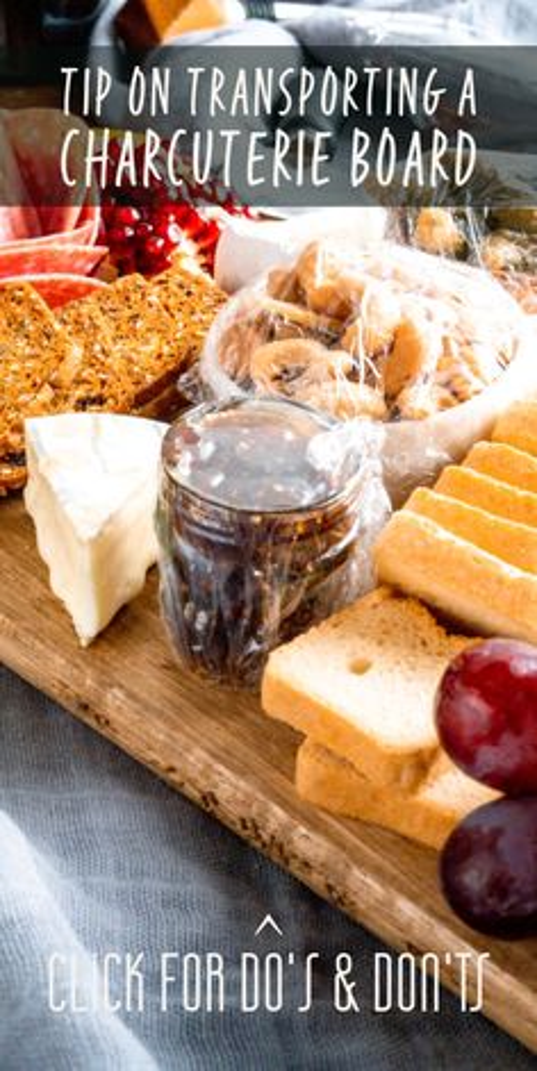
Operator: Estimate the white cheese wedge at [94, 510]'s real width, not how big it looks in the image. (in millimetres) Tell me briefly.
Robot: 36 mm wide.
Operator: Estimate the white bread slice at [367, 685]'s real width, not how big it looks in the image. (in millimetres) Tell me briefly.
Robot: 48 mm wide.
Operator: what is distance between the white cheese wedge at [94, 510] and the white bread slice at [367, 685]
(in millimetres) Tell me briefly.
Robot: ~100 mm
